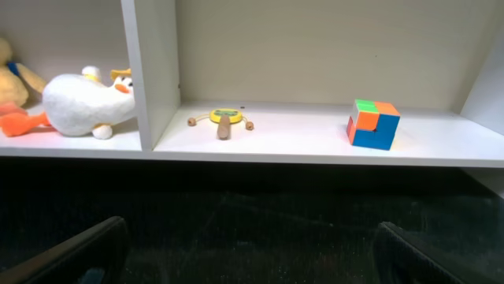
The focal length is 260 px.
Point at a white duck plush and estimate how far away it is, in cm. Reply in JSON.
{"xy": [87, 106], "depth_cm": 29.7}
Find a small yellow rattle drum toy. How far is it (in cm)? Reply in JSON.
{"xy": [226, 117], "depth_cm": 38.2}
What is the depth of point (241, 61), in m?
0.442
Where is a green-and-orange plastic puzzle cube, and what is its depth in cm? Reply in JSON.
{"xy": [373, 122], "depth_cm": 32.8}
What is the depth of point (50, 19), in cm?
38.3
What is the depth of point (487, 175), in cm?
41.9
